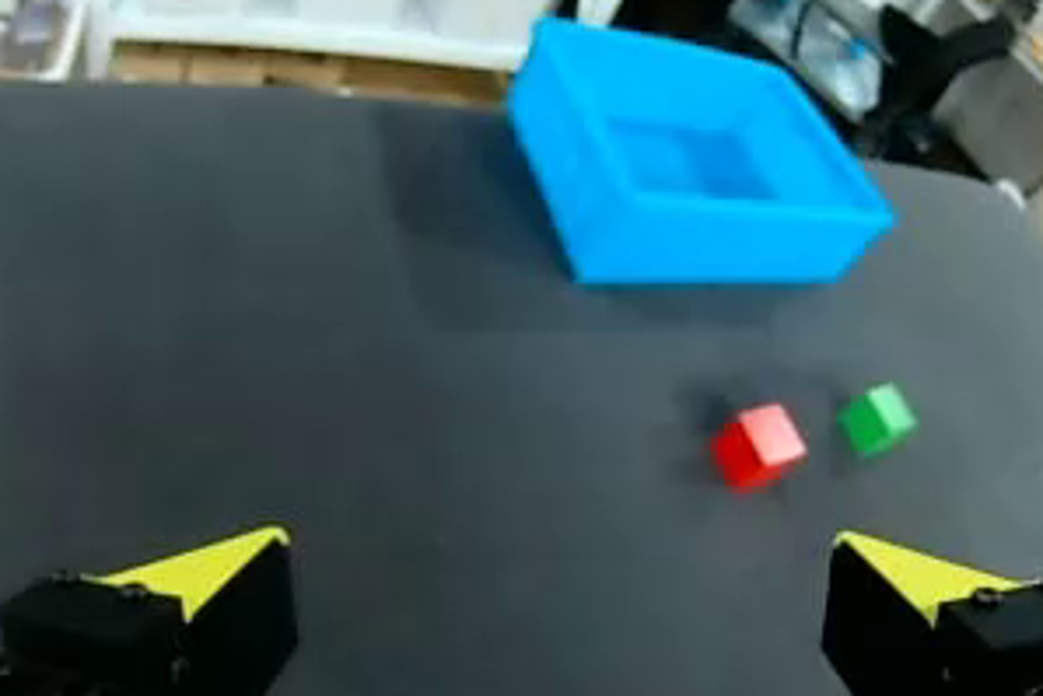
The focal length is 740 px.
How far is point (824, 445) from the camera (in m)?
0.40
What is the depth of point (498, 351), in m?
0.35
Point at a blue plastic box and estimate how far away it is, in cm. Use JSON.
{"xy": [687, 166], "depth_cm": 54.0}
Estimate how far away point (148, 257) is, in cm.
30.0
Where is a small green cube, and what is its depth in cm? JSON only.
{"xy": [873, 421], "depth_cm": 40.3}
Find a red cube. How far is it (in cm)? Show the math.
Location: (757, 445)
Edges: (720, 472), (793, 423)
Apparent span = √((793 − 720)² + (472 − 423)²) = 88 px
Actual span ≈ 4.4 cm
Depth = focal length × actual span ÷ apparent span = 740 × 4.4 ÷ 88 = 37.0 cm
